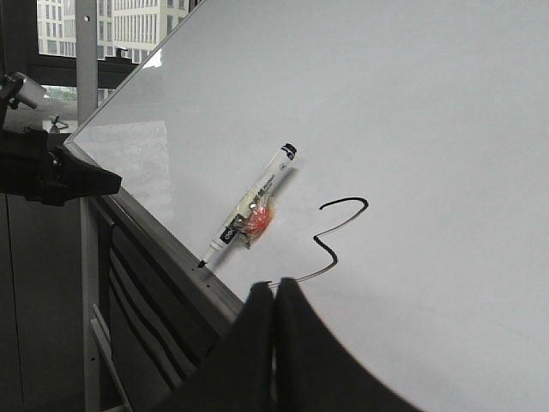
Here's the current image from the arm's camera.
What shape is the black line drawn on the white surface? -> a wavy curve, like an S or 2
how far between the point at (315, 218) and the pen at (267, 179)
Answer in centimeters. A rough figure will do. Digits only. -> 6
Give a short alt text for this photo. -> Marker and black squiggle on a whiteboard
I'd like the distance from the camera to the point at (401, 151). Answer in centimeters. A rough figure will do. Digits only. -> 34
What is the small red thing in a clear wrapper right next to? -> a marker pen
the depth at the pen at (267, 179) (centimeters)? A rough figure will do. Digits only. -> 38
